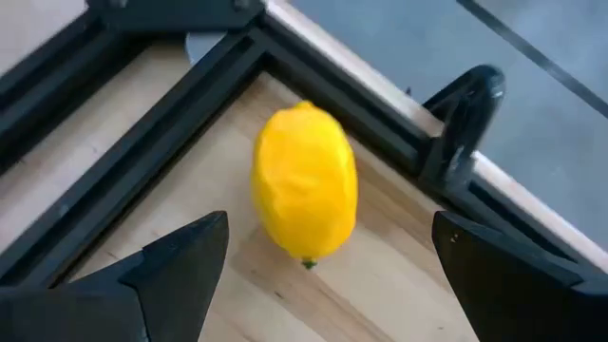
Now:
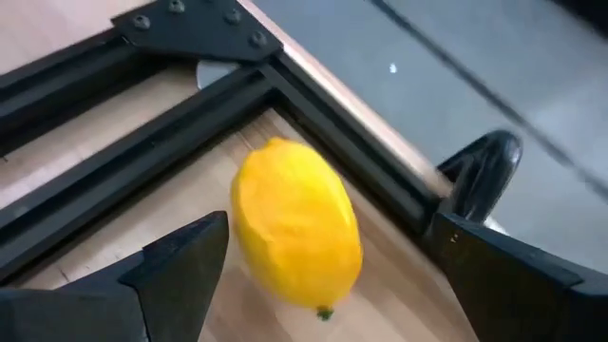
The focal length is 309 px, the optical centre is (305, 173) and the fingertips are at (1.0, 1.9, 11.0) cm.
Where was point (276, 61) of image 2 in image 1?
[262, 22]
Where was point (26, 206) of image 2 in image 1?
[66, 205]
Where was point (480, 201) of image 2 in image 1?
[468, 141]
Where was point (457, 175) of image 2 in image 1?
[445, 115]
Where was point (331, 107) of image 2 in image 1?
[320, 63]
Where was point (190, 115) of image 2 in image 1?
[190, 94]
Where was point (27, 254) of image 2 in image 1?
[79, 246]
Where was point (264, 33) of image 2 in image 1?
out of view
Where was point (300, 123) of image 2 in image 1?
[293, 81]
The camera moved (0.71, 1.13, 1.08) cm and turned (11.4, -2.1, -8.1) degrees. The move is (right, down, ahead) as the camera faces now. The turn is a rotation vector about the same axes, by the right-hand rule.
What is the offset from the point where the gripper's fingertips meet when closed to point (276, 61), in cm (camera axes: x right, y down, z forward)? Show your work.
Same point in image 1: (262, 22)
Lens distortion: small
With the camera's turn undone = (262, 22) rotated by (-11.4, 2.1, 8.1) degrees = (292, 89)
Parallax in y = 89 − 61 = 28 px
Pixels from centre = 89 − 173 = -84 px
Depth = (focal length × move down − pixels from centre × move ahead) / parallax = (309 × 1.13 − (-84) × 1.08) / 28 = (349.17 − (-90.72)) / 28 = 439.89 / 28 = 15.7 cm
Right of the camera = (x − centre x) × depth / focal length = (276 − 305) × 15.7 / 309 = -1.5 cm
Down from the camera = (y − centre y) × depth / focal length = (61 − 173) × 15.7 / 309 = -5.7 cm
From the fingertips = (right, down, depth) − fingertips = (-1.5, -5.7, 15.7) − (1.0, 1.9, 11.0) = (-2.5, -7.6, 4.7) cm
Between the fingers? no
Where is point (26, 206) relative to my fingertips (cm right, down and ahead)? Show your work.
Same point in image 1: (66, 205)
Lens distortion: small
With the camera's turn undone = (66, 205) rotated by (-11.4, 2.1, 8.1) degrees = (70, 233)
Parallax in x = 70 − 26 = 44 px
Pixels from centre = 70 − 305 = -235 px
Depth = (focal length × move right − pixels from centre × move ahead) / parallax = (309 × 0.71 − (-235) × 1.08) / 44 = (219.39 − (-253.8)) / 44 = 473.19 / 44 = 10.8 cm
Right of the camera ≈ -9.9 cm
Down from the camera ≈ 1.2 cm
From the fingertips = (right, down, depth) − fingertips = (-9.9, 1.2, 10.8) − (1.0, 1.9, 11.0) = (-10.9, -0.7, -0.2) cm
Between the fingers? no
